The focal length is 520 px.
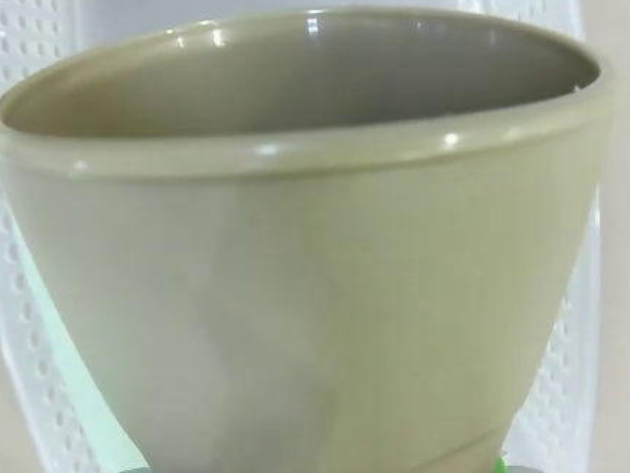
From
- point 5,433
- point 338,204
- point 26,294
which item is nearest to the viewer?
point 338,204

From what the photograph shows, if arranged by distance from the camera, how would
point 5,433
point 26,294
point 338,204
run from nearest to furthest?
point 338,204
point 26,294
point 5,433

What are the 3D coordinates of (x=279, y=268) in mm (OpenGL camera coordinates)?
(-3, -3, -49)

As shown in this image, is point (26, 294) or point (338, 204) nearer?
point (338, 204)

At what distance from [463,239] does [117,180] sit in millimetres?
33

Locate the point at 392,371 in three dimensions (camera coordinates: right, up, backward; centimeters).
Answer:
(0.8, -1.5, -5.6)

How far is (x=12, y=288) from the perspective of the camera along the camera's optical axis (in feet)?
0.58

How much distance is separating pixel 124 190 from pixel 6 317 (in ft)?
0.54

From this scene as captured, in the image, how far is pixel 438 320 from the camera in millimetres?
54

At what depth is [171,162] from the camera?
0.04 m

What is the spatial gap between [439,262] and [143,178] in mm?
29

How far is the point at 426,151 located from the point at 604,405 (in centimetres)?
24.9

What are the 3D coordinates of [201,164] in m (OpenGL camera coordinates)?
(-0.010, 0.006, -0.045)

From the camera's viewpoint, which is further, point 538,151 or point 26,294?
point 26,294

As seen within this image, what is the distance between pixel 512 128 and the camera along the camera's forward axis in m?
0.05

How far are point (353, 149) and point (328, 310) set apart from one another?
16mm

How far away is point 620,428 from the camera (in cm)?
23.1

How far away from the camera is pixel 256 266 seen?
4.9 cm

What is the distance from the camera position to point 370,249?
0.158ft

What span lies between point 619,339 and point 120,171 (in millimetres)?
251

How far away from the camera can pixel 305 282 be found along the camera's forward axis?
0.05m

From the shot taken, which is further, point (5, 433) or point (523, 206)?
point (5, 433)

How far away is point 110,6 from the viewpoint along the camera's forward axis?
226 millimetres
